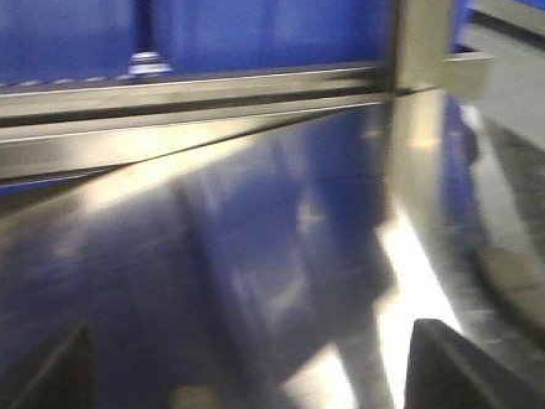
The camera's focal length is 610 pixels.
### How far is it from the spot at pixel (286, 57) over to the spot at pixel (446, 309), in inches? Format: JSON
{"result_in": 16.7}

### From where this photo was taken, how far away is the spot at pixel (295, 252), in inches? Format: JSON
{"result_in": 20.2}

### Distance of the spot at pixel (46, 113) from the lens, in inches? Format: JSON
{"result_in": 24.3}

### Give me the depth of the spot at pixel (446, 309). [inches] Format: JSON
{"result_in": 18.0}

